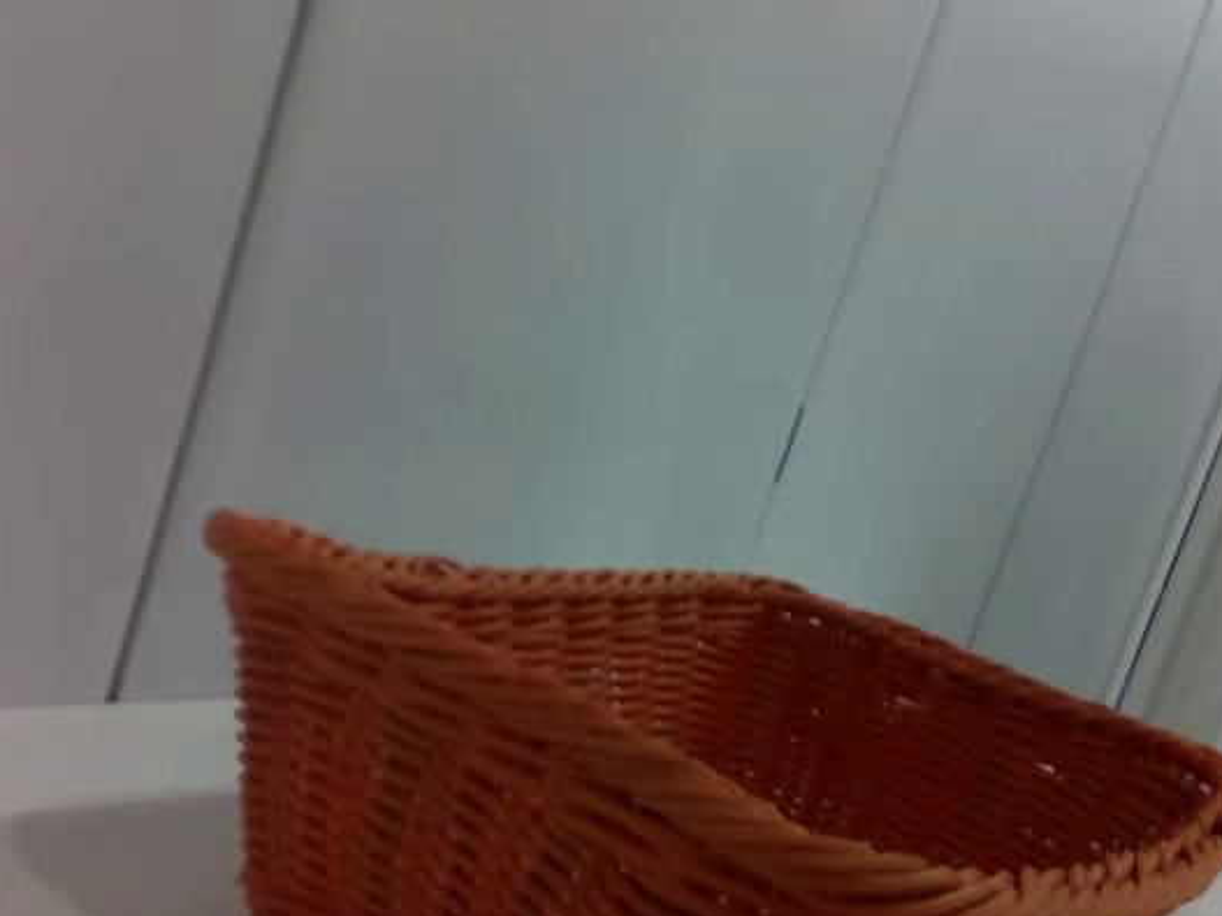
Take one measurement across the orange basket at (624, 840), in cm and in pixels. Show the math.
Physical size ≈ 22.3 cm
Edge pixels: (244, 797), (1170, 909)
Size in the image = √((1170 - 244)² + (909 - 797)²) = 933 px
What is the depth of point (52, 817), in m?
0.429
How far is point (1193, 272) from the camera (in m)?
1.214
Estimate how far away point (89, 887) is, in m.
0.394
